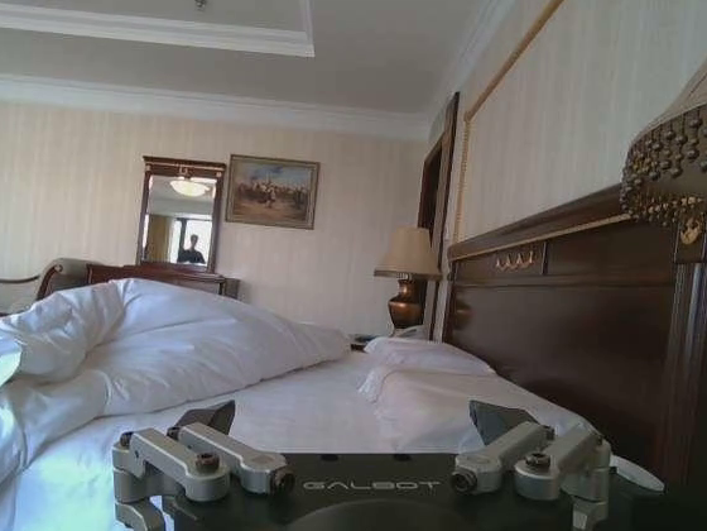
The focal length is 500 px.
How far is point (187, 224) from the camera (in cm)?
442.2
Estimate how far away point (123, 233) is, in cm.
446.8
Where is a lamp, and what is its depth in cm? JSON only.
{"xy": [409, 261], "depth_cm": 300.7}
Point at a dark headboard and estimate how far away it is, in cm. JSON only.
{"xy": [590, 305], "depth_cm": 119.4}
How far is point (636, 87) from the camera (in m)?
1.152
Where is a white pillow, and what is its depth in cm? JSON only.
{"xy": [390, 350], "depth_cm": 200.8}
